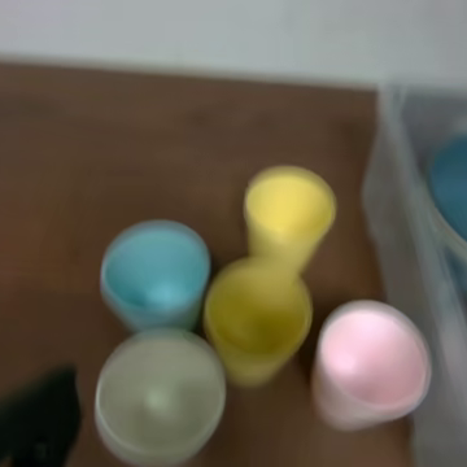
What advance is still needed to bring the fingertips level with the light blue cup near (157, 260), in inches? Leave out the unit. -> 9.1
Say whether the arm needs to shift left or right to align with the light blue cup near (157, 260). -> left
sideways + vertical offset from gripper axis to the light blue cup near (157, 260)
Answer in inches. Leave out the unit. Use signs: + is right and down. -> (-3.7, 3.9)
